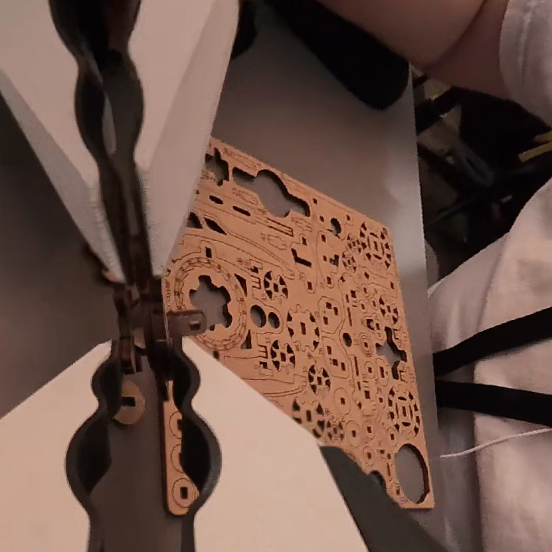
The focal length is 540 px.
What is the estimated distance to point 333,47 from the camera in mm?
374

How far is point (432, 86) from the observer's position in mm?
1119

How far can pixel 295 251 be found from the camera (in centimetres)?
28.0

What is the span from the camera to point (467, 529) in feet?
0.986

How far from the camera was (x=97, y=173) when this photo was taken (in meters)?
0.125

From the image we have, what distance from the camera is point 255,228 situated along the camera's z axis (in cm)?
26.1
